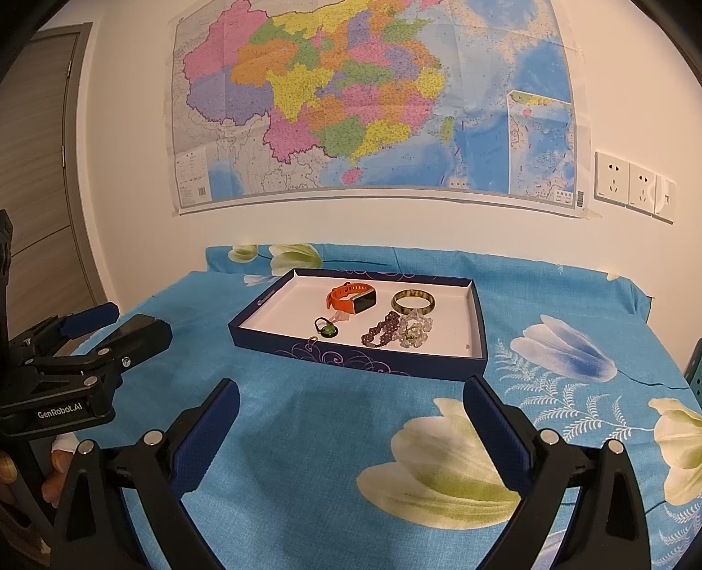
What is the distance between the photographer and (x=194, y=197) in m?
0.607

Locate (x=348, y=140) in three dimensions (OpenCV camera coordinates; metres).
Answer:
(-0.003, -0.259, 0.447)

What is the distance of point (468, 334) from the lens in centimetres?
31.7

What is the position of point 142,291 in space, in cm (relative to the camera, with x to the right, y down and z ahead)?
(-84.1, 1.1, 88.3)

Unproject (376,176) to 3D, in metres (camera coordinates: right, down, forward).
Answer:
(0.046, -0.192, 0.462)

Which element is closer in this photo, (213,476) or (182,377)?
(213,476)

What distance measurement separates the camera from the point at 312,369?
284mm

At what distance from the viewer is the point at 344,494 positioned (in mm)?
154

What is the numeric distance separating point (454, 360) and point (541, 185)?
1.176 feet

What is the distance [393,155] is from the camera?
17.16 inches

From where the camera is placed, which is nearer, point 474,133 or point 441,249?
point 474,133

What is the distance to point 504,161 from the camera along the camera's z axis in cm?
37.7

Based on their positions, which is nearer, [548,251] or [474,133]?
[474,133]

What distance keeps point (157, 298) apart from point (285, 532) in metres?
0.511

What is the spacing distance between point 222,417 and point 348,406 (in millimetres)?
168

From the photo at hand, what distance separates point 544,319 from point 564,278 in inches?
5.58

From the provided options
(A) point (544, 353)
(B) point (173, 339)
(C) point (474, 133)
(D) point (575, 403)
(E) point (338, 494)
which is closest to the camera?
(E) point (338, 494)

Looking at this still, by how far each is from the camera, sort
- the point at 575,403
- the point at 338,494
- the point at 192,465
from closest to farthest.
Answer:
the point at 192,465 → the point at 338,494 → the point at 575,403

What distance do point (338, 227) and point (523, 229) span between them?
0.344 metres

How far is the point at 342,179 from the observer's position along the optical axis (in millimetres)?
483

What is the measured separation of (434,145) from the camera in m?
0.406

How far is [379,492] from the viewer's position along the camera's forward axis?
0.505 ft

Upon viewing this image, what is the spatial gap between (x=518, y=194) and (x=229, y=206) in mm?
600
